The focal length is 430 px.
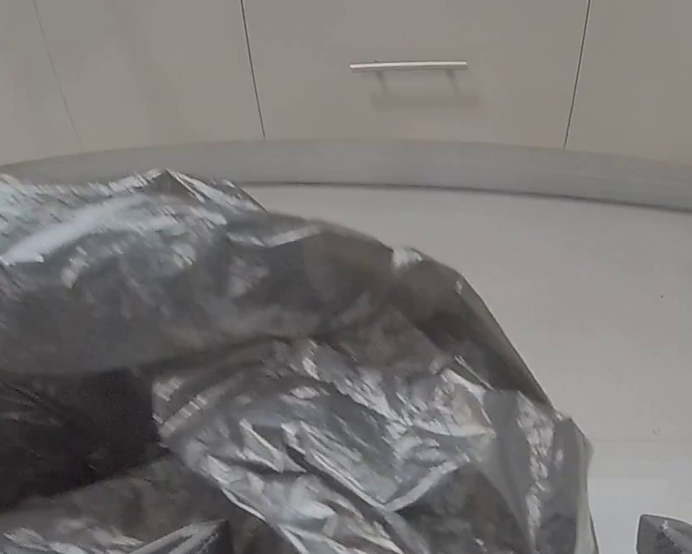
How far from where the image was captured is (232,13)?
1.817ft

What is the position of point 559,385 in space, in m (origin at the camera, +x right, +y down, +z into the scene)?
(0.215, 0.110, 0.397)

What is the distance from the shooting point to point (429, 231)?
62.9 cm

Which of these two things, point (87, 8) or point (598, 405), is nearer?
point (598, 405)

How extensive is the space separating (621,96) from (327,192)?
0.485m

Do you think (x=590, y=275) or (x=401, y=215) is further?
(x=401, y=215)

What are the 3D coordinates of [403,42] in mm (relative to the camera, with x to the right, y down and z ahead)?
(67, -309, 533)

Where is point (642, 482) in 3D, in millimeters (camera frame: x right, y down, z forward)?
(257, 181, 301)

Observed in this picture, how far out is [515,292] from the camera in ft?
1.674

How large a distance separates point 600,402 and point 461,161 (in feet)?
1.422

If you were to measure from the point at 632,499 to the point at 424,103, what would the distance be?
0.540m

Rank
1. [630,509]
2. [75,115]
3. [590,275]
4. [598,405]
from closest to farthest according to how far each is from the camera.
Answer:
[630,509], [598,405], [590,275], [75,115]

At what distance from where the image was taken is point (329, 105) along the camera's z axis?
24.19 inches

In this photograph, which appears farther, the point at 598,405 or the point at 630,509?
the point at 598,405

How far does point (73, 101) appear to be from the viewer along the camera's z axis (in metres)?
0.690

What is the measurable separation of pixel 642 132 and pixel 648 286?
0.226m

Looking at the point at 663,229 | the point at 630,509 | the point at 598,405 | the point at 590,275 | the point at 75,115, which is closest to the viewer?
the point at 630,509

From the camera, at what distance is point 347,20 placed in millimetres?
531

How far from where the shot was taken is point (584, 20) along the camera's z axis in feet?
1.480

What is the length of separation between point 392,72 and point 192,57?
0.975 feet

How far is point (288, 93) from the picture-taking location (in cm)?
61.6

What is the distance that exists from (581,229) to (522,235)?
10.3 centimetres

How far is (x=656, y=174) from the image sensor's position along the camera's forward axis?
58.2cm
